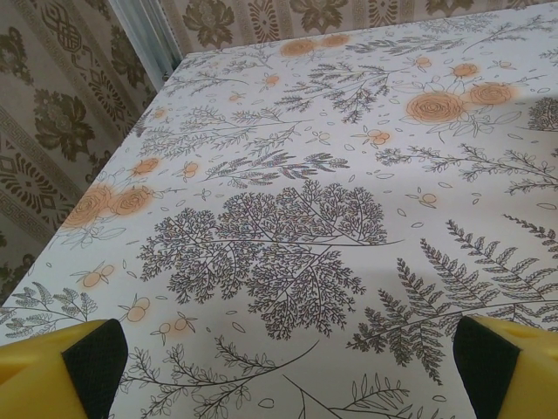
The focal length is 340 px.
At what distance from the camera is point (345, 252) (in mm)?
190

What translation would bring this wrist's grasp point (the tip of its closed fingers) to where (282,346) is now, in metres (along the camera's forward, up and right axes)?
(0.070, -0.032, -0.002)

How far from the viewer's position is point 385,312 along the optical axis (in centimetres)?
16.4

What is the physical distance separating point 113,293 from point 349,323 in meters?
0.142

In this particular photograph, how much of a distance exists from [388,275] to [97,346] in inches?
5.40

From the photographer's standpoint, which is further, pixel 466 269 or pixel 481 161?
pixel 481 161

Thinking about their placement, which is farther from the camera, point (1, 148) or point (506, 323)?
point (1, 148)

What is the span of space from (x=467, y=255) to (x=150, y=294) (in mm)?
177

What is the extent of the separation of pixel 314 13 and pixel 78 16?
0.252 m

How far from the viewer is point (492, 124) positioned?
23.0 centimetres

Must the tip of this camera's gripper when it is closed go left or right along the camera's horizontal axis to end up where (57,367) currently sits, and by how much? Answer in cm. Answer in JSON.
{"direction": "left", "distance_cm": 4.7}

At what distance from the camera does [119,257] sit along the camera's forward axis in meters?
0.226

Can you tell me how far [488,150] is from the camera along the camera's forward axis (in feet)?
0.707

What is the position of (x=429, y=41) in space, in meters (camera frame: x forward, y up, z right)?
(0.320, 0.160, 0.140)

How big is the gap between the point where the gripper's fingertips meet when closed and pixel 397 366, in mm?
80

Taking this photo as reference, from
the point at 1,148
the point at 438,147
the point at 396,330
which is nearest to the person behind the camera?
the point at 396,330

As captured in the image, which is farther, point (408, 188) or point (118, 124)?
point (118, 124)

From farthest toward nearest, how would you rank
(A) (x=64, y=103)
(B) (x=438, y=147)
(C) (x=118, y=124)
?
(C) (x=118, y=124), (A) (x=64, y=103), (B) (x=438, y=147)

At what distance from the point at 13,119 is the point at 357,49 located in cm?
32.3

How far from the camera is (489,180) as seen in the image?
7.91 inches

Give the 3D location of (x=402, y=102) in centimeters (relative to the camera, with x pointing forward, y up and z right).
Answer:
(26.8, 8.5, 9.6)

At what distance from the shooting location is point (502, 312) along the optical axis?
0.498 feet

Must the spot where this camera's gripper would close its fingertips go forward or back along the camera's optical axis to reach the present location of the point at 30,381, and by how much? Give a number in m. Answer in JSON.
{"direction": "back", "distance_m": 0.032}

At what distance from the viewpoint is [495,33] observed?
30.4cm

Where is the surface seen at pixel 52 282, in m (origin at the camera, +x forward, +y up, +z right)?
(0.224, -0.048, -0.153)

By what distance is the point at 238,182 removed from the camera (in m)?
0.248

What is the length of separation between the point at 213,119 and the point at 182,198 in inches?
3.89
